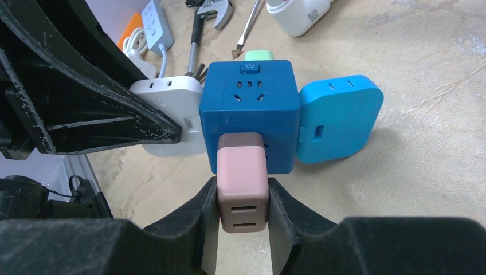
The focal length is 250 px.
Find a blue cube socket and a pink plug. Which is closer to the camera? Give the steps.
Blue cube socket: at (250, 100), depth: about 14.4 cm
Pink plug: at (242, 179), depth: about 12.2 cm
Comparison: 12.2 < 14.4
Answer: pink plug
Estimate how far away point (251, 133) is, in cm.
14.4
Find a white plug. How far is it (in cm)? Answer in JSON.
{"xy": [172, 94], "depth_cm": 16.4}
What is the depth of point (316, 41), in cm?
26.1
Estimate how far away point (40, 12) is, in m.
0.117
